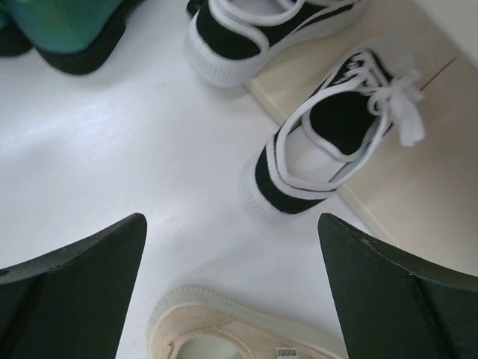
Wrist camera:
Question: Which way would a fan aimed from the beige sneaker at (196, 323) at the green shoe at (13, 43) push the air, left or right as seen by the camera? Format: JSON
Answer: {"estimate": "left"}

Question: Panning a tight window horizontally from the green shoe at (13, 43) toward the beige sneaker at (196, 323): is that a pan to the right or left? Format: JSON
Answer: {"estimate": "right"}

